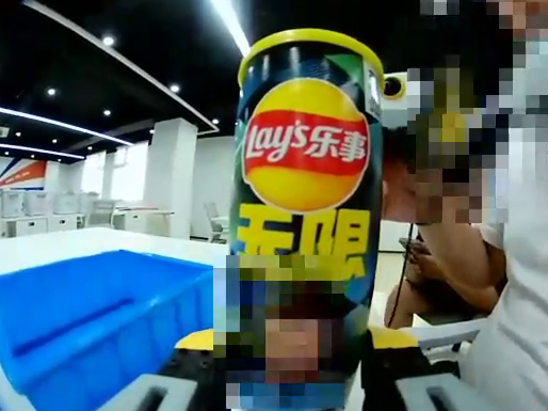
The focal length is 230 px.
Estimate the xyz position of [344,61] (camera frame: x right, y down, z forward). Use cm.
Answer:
(2.4, -5.2, 6.5)

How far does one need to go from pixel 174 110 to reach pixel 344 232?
15.930 ft

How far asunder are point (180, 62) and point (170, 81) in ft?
1.75

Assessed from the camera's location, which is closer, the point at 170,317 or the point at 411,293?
the point at 170,317

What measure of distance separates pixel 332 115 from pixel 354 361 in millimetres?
91

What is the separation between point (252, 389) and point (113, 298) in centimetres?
26.4

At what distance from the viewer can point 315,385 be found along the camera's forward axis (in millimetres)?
63

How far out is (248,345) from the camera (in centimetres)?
6.8

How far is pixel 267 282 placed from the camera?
0.222 ft

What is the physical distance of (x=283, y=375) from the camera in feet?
0.21

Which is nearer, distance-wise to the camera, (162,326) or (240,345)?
(240,345)

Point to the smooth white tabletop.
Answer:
(78,244)

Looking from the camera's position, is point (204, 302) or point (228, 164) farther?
point (228, 164)

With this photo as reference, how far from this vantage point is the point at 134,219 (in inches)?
102.20

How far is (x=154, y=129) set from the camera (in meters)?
4.17

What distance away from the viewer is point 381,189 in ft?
0.25

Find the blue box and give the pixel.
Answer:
[98, 320]

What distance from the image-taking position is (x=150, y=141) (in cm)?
479.8

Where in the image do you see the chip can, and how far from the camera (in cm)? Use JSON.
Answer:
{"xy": [306, 230], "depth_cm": 6.5}

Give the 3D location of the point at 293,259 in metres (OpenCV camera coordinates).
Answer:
(0.006, 0.016, 0.066)
